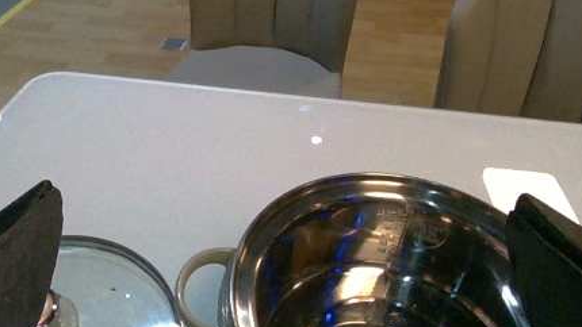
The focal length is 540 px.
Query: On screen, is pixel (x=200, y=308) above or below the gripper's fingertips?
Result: below
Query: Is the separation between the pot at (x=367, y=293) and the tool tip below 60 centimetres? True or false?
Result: true
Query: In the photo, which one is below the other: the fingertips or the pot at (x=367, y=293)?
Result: the pot at (x=367, y=293)
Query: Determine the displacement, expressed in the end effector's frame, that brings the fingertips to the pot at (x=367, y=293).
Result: right 10.1 centimetres / down 29.1 centimetres / forward 22.0 centimetres
